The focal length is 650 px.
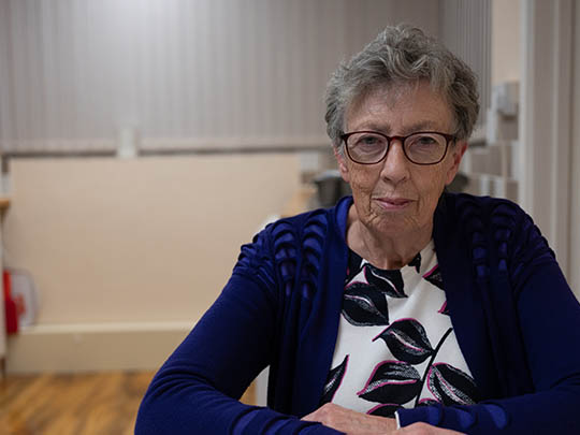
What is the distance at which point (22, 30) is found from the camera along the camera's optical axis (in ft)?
12.2

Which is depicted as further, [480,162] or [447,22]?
[447,22]

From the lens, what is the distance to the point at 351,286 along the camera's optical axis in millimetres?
1078

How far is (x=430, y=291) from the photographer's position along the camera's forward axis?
106 centimetres

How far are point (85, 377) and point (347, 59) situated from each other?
2.93m

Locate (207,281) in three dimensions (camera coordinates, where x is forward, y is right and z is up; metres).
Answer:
(3.73, -0.47, -0.37)

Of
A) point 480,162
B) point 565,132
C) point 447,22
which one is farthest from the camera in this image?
point 447,22

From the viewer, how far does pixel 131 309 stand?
3.72 meters

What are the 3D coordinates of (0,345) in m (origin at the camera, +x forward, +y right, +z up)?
(3.38, -1.49, -0.66)

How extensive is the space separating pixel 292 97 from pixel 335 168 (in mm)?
480

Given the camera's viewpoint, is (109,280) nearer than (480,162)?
No

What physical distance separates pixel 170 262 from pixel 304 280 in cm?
275

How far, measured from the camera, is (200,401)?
86cm

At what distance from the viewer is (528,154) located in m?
1.74

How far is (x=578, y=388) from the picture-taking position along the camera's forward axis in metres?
0.85

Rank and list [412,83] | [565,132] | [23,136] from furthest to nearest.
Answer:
1. [23,136]
2. [565,132]
3. [412,83]

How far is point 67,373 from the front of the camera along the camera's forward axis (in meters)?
3.57

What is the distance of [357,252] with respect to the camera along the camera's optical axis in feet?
3.65

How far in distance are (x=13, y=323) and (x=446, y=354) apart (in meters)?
3.04

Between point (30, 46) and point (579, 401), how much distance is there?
363cm

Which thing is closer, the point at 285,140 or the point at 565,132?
the point at 565,132

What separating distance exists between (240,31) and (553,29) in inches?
91.2

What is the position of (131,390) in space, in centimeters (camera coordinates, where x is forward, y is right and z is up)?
(323, -78, -85)
